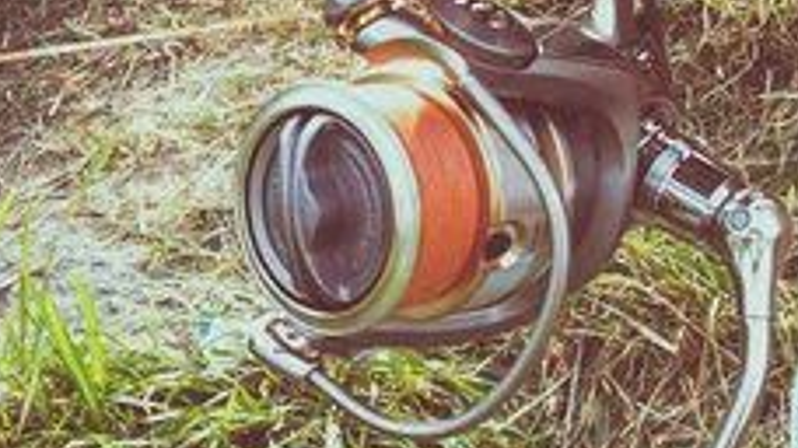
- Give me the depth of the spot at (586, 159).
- 55.5cm
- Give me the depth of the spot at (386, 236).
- 50.9cm
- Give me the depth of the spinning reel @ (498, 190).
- 52.1cm
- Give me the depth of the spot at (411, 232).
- 50.6cm
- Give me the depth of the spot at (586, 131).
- 55.5cm
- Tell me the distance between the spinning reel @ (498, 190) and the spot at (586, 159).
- 3.9cm
